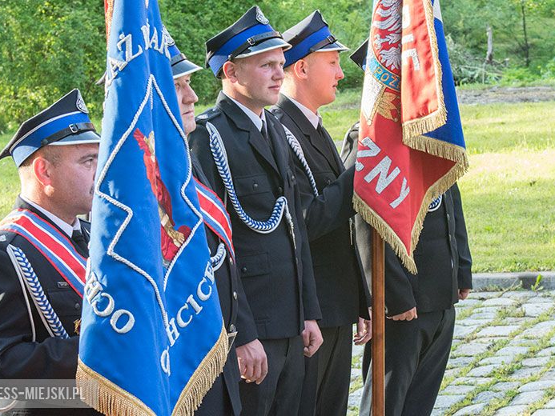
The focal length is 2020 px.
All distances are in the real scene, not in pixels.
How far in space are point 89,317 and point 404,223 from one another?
3.88m

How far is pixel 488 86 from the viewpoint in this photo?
151ft

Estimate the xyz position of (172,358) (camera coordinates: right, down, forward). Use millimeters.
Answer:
(-334, 481, 6428)

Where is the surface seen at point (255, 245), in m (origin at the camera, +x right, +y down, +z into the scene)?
(-0.10, 0.16, 8.72)

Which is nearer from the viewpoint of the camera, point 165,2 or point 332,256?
point 332,256

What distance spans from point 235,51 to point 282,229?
2.72ft

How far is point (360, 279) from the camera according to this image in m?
9.89

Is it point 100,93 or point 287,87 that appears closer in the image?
point 287,87

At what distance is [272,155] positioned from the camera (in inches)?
355

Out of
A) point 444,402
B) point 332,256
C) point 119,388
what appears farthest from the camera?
point 444,402

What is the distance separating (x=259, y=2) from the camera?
4844cm

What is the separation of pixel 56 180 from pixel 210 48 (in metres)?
2.63

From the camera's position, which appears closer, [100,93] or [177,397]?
[177,397]

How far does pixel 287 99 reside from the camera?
395 inches

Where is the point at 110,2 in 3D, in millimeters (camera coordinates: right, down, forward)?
(-522, -646, 6317)

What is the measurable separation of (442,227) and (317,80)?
1.09 metres

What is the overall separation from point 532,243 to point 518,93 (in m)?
23.3

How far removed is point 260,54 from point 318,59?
1.15 meters

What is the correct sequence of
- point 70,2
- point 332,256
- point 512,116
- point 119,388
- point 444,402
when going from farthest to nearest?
point 70,2 → point 512,116 → point 444,402 → point 332,256 → point 119,388

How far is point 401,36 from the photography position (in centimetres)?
964

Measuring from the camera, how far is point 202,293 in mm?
6553

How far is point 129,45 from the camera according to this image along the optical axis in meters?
6.14

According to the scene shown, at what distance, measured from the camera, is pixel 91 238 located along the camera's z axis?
5949 millimetres
